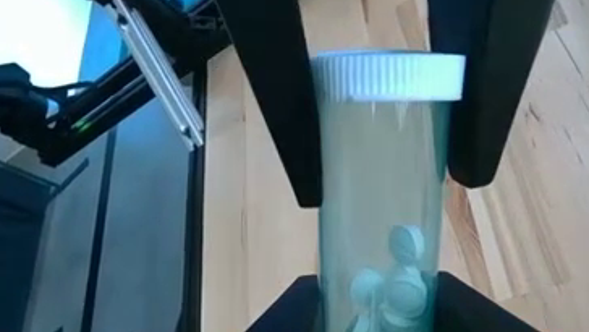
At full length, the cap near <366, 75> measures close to 2.4 cm.
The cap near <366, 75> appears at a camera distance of 8.1 cm.
